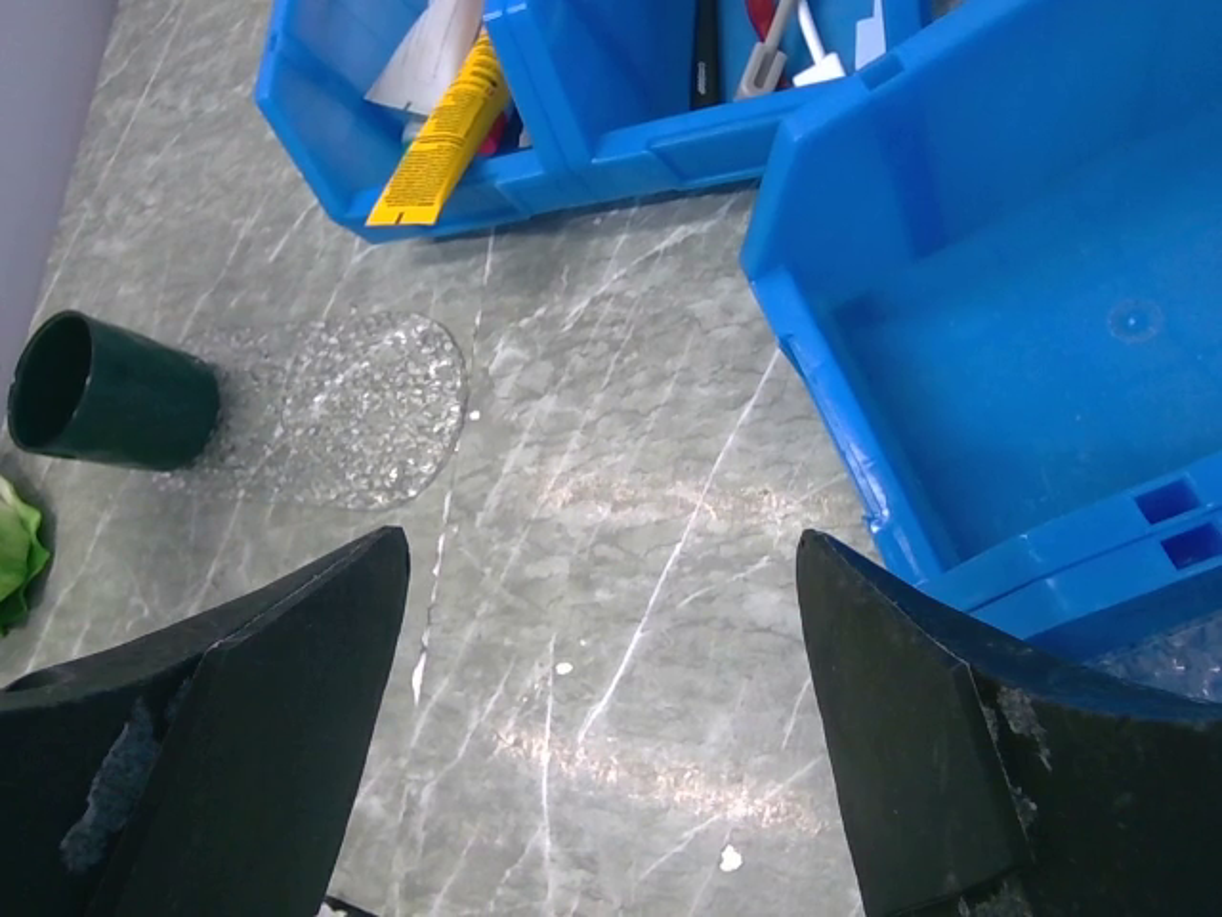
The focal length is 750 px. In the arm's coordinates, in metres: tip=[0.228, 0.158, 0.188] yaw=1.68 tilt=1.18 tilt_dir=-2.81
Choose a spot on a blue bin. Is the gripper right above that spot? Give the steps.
Blue bin: at (982, 256)
Going straight down, the gripper lands at: (827, 599)
Offset right in the picture: about 0.073 m
Offset up in the picture: about 0.133 m
Picture right, in the arm's axes = (cos(yaw), sin(yaw)) = (cos(1.68), sin(1.68)) = (-0.109, 0.994)
Picture up, in the arm's axes = (-sin(yaw), cos(yaw)) = (-0.994, -0.109)
Move = offset right * picture right + offset up * picture up = 0.073 * (-0.109, 0.994) + 0.133 * (-0.994, -0.109) = (-0.140, 0.058) m
New position = tip + move = (0.228, 0.158) + (-0.140, 0.058) = (0.088, 0.216) m
Length of the move = sqrt((-0.140)^2 + 0.058^2) = 0.152 m
Lined up (within 0.02 m)? 0.152 >= 0.02, so no
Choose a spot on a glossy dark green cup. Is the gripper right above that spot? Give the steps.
Glossy dark green cup: at (100, 392)
Going straight down, the gripper lands at: (827, 599)
Offset right in the picture: about -0.388 m
Offset up in the picture: about 0.123 m
Picture right, in the arm's axes = (cos(yaw), sin(yaw)) = (cos(1.68), sin(1.68)) = (-0.109, 0.994)
Picture up, in the arm's axes = (-sin(yaw), cos(yaw)) = (-0.994, -0.109)
Move = offset right * picture right + offset up * picture up = -0.388 * (-0.109, 0.994) + 0.123 * (-0.994, -0.109) = (-0.080, -0.399) m
New position = tip + move = (0.228, 0.158) + (-0.080, -0.399) = (0.148, -0.241) m
Length of the move = sqrt((-0.080)^2 + (-0.399)^2) = 0.407 m
Lined up (within 0.02 m)? 0.407 >= 0.02, so no
